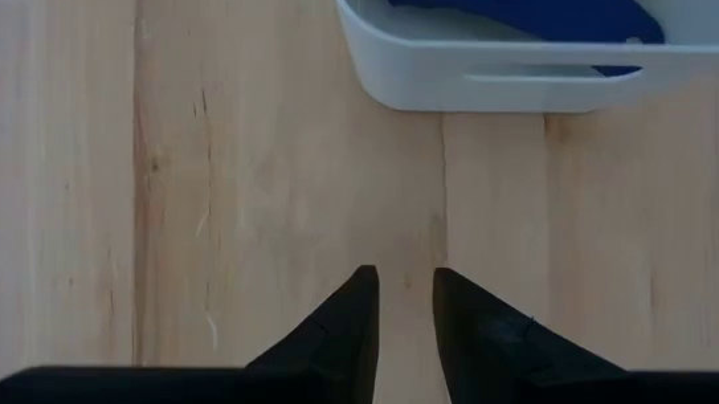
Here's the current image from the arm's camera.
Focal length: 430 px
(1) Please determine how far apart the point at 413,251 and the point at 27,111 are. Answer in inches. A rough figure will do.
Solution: 7 in
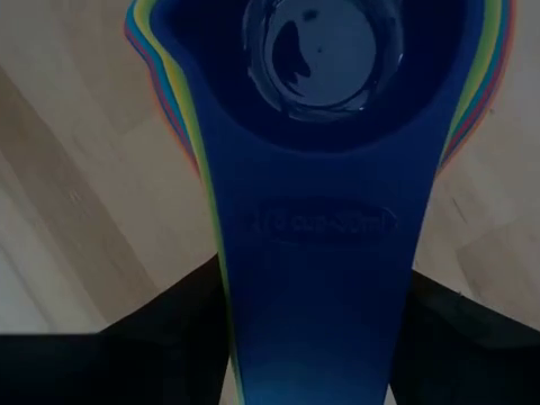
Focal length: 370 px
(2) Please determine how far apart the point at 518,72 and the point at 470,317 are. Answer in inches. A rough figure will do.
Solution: 4 in
